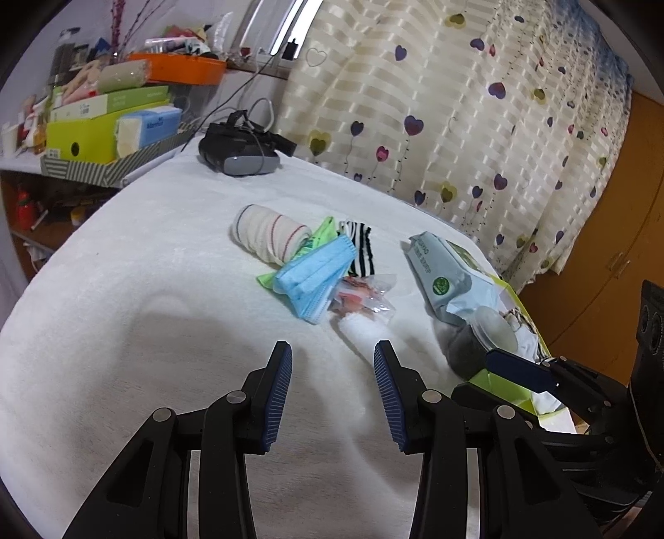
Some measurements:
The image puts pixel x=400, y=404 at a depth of 0.075 metres.
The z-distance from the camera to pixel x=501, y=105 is 0.525 metres.
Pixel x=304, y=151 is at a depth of 0.622 metres.
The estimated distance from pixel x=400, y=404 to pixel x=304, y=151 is 0.679 metres.
